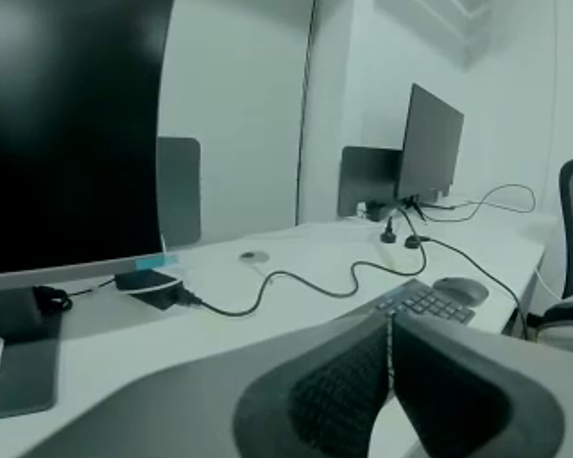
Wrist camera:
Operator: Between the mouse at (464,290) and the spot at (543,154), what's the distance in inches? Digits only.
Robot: 49.9
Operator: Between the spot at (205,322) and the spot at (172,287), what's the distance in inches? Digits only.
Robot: 3.5
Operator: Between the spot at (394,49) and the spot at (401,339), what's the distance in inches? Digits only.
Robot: 45.5
